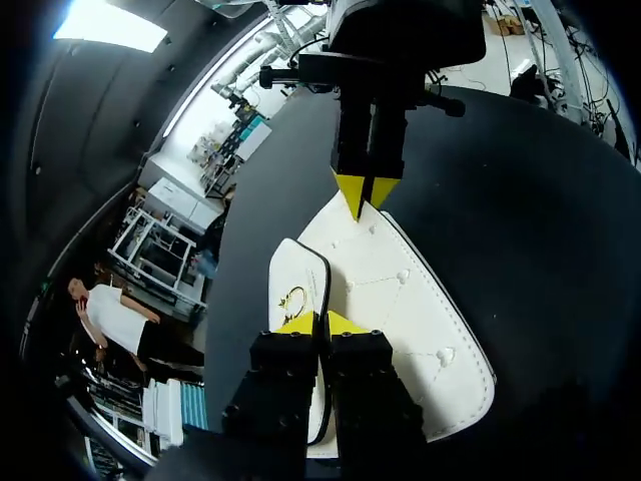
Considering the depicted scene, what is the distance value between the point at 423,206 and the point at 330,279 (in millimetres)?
120

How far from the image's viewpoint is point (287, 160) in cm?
59.9

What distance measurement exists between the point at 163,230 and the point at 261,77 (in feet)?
14.815

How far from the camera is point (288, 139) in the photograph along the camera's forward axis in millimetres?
771

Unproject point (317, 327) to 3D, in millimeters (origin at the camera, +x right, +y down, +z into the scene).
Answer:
(-1, 49, 111)

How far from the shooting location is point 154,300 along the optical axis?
238.7 cm

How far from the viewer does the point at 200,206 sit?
4402mm

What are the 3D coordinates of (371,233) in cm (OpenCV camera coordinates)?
(3.3, -0.3, 13.7)

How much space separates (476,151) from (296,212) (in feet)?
0.976

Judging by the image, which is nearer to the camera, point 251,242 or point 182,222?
point 251,242

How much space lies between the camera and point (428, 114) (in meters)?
0.246

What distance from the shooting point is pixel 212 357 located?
13.43 inches

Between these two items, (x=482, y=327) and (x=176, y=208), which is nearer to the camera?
(x=482, y=327)

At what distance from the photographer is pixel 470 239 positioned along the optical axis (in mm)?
139

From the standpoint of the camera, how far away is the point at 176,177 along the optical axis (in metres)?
4.276

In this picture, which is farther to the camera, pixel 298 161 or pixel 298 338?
pixel 298 161

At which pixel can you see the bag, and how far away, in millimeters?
[401,301], 103 millimeters

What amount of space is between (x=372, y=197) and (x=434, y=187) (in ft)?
0.281
